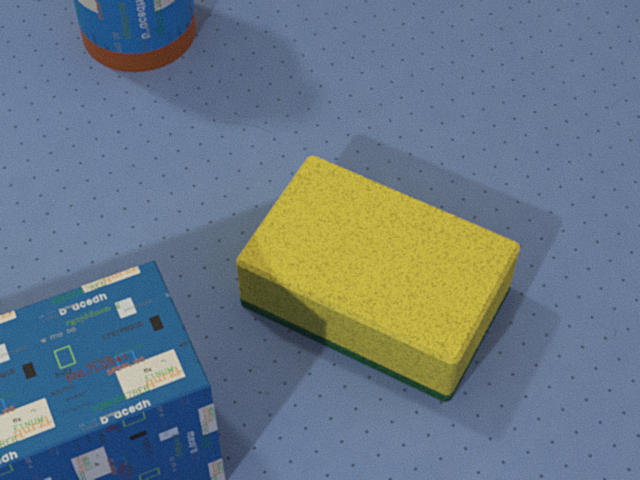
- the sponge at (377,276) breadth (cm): 8.0
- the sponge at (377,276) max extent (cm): 11.5
